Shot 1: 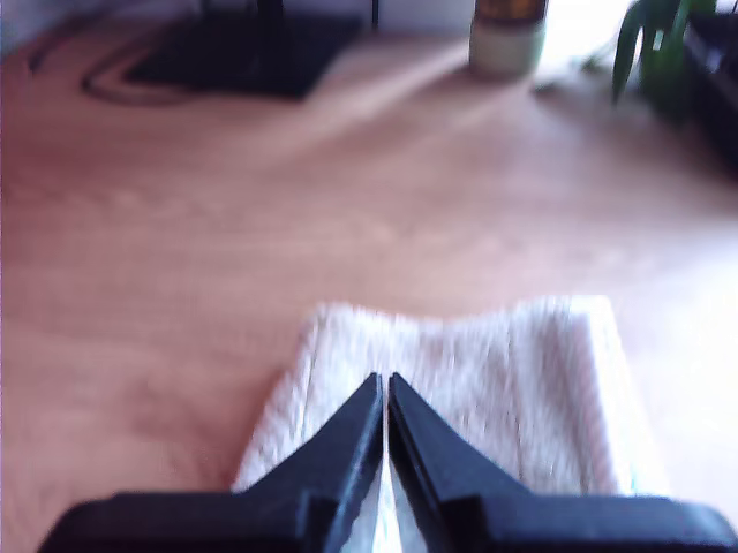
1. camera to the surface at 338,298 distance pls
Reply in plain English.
The z-distance from the camera to the surface at 338,298 is 27.3cm.
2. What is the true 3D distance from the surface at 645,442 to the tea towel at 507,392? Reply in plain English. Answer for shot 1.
Measured in 3D, the distance from the surface at 645,442 to the tea towel at 507,392 is 5.6cm.
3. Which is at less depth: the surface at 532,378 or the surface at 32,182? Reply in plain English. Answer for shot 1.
Comparing the surface at 532,378 with the surface at 32,182, the nearer to the camera is the surface at 532,378.
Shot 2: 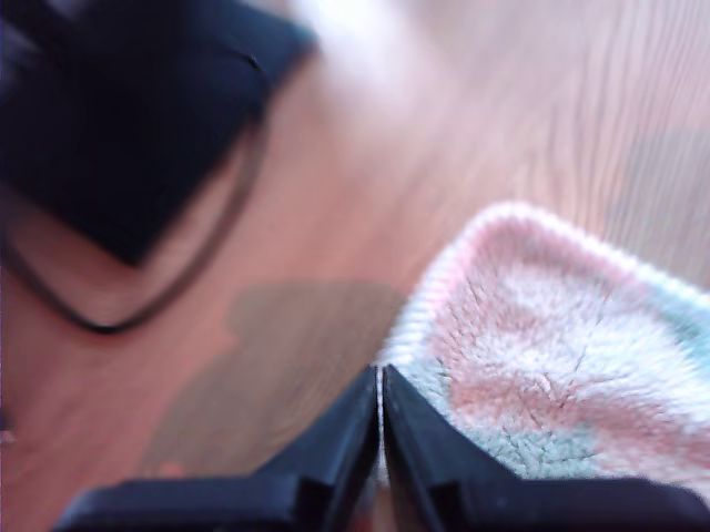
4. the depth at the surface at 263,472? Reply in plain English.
From the lens, the surface at 263,472 is about 8.0cm away.
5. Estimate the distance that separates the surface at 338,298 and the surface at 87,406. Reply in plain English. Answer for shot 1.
A string stretched from the surface at 338,298 to the surface at 87,406 would measure 12.4cm.
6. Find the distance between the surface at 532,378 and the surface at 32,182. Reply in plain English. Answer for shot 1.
Measured in 3D, the distance from the surface at 532,378 to the surface at 32,182 is 34.7cm.
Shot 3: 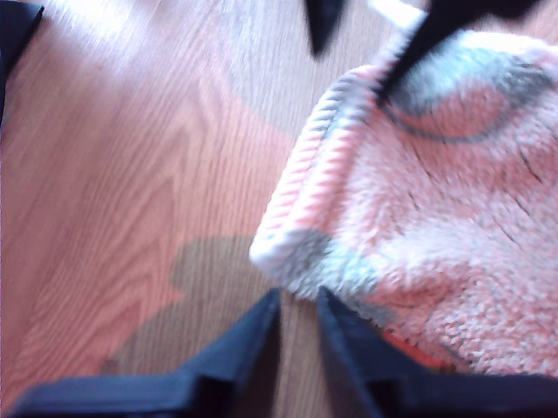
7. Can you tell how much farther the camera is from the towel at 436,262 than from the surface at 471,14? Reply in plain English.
With the surface at 471,14 set to zero depth, the towel at 436,262 sits at 4.1cm.
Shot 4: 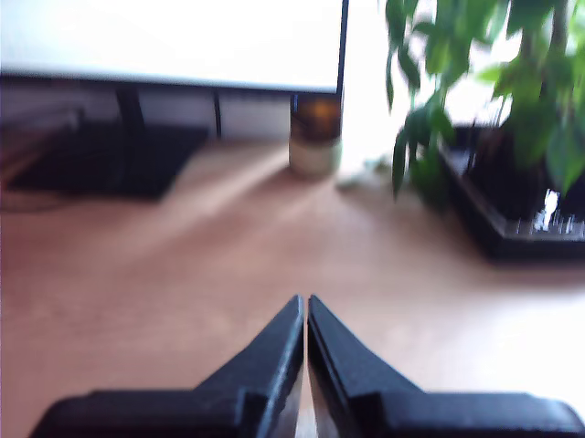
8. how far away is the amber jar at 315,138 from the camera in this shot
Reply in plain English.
As far as I can tell, the amber jar at 315,138 is 45.1cm from the camera.
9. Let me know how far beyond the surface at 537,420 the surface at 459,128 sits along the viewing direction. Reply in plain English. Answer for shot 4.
The front-to-back separation from the surface at 537,420 back to the surface at 459,128 is 45.1cm.
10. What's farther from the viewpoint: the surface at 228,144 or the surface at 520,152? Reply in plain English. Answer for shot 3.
Between the surface at 228,144 and the surface at 520,152, the more distant from the lens is the surface at 228,144.
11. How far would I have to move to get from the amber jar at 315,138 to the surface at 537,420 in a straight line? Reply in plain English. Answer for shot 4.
A straight line from the amber jar at 315,138 to the surface at 537,420 would be 41.5cm long.
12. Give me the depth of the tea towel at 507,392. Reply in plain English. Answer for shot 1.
Along the camera's viewing axis, the tea towel at 507,392 is 22.9cm out.
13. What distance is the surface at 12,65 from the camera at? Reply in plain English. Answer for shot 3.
The camera sees the surface at 12,65 at a depth of 29.4cm.
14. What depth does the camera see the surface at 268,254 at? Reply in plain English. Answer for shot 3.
The camera sees the surface at 268,254 at a depth of 17.2cm.
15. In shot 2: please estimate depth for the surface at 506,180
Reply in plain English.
The z-distance from the camera to the surface at 506,180 is 25.6cm.
